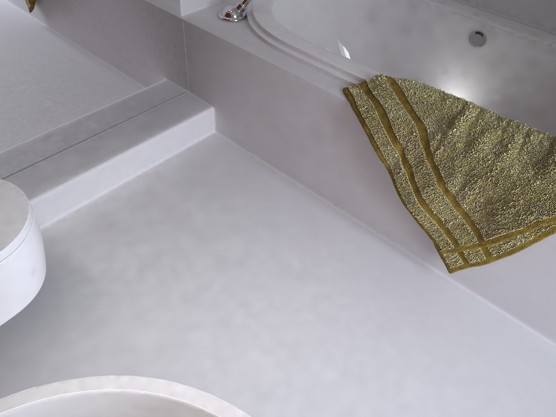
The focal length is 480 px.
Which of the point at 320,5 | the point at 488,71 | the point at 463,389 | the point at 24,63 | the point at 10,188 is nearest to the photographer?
the point at 10,188

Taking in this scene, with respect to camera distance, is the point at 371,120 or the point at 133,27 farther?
the point at 133,27

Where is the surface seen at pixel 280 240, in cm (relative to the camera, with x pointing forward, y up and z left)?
(169, -11, -1)

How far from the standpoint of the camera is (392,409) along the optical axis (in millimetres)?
1289

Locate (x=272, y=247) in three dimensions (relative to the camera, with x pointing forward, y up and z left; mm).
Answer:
(1669, -135, 18)

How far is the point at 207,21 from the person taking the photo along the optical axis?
187 cm

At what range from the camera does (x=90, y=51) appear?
1.65 m

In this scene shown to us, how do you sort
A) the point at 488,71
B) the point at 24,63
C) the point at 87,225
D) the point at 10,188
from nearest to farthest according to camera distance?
1. the point at 10,188
2. the point at 24,63
3. the point at 87,225
4. the point at 488,71

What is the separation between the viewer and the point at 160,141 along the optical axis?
75.0 inches

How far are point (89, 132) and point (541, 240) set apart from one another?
1.56 m

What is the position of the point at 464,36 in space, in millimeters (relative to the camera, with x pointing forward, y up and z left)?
(2029, 724, -786)

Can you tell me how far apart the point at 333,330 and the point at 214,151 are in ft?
3.11

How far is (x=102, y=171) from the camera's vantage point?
1755 mm

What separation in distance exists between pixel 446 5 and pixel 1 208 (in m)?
1.84

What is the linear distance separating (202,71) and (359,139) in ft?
2.52

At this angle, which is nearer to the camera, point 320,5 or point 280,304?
point 280,304

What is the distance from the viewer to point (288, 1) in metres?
2.09

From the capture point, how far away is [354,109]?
1497mm

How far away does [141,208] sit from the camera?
5.80 feet

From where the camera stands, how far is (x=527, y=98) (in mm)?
1971

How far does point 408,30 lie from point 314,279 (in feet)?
4.24

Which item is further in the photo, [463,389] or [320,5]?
[320,5]

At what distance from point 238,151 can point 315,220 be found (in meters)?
0.50
